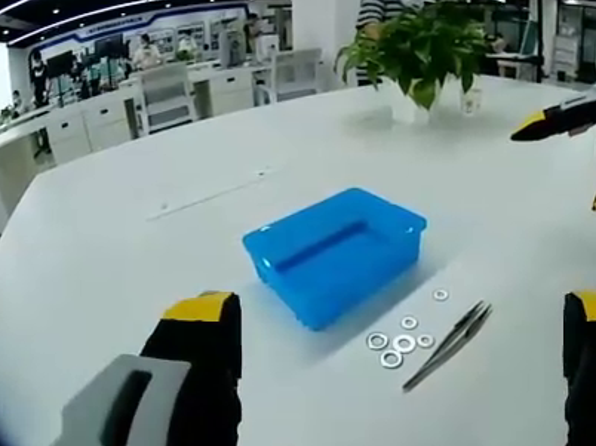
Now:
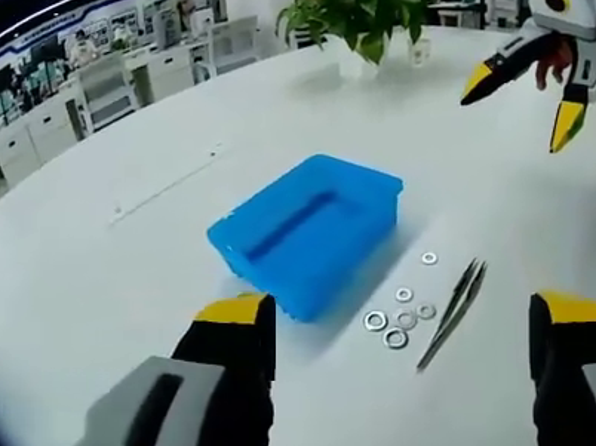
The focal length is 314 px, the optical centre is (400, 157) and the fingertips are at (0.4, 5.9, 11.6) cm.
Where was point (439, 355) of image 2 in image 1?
[427, 380]
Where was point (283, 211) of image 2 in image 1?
[316, 233]
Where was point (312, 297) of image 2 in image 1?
[326, 311]
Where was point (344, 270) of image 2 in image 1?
[360, 293]
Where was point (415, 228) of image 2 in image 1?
[434, 266]
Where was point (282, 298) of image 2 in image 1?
[298, 305]
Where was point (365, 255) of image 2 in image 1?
[383, 283]
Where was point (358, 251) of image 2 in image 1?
[377, 278]
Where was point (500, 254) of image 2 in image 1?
[507, 298]
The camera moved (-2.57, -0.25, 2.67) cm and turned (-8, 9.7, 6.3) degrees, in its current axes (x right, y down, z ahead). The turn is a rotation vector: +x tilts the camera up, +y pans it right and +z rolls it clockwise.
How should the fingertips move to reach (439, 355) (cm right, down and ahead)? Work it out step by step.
Same point in image 1: (427, 380)
Lens distortion: too large to triangulate
Depth ≈ 20.2 cm
Right of the camera ≈ 2.9 cm
Down from the camera ≈ 15.0 cm
Offset = (right, down, depth) - fingertips = (2.9, 15.0, 20.2) - (0.4, 5.9, 11.6) = (2.5, 9.1, 8.6) cm
Between the fingers? no
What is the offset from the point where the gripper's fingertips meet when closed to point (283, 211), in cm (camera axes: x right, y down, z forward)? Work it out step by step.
Same point in image 1: (316, 233)
Lens distortion: too large to triangulate
Depth ≈ 32.7 cm
Right of the camera ≈ -12.9 cm
Down from the camera ≈ 6.0 cm
Offset = (right, down, depth) - fingertips = (-12.9, 6.0, 32.7) - (0.4, 5.9, 11.6) = (-13.3, 0.1, 21.1) cm
Between the fingers? no
